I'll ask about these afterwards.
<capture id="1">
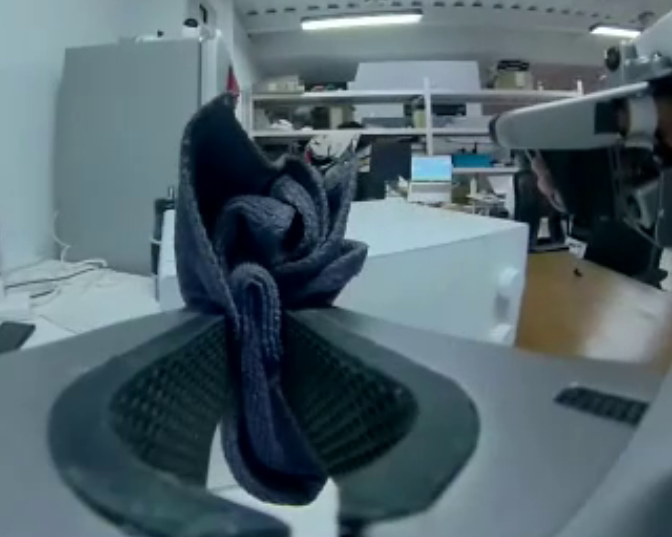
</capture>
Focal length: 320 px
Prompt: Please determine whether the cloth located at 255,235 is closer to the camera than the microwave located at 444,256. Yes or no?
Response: Yes.

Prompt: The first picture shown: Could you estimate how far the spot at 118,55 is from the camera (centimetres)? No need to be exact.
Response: 66 centimetres.

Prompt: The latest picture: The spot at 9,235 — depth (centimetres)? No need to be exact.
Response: 68 centimetres.

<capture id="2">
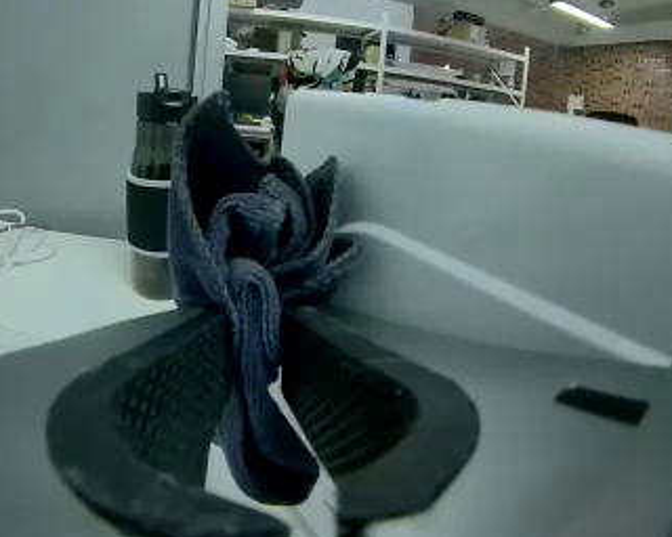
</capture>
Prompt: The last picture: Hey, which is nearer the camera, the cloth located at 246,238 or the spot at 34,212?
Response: The cloth located at 246,238.

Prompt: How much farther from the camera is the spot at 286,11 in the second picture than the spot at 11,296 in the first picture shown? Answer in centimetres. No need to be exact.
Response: 177 centimetres.

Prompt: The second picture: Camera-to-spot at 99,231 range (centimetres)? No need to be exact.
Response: 49 centimetres.

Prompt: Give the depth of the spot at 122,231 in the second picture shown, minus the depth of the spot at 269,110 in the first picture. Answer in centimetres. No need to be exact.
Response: -272 centimetres.

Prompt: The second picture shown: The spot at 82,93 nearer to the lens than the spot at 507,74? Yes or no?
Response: Yes.

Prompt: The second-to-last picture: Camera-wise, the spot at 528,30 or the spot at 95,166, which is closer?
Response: The spot at 95,166.

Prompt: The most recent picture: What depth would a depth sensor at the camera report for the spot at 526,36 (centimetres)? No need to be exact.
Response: 348 centimetres.

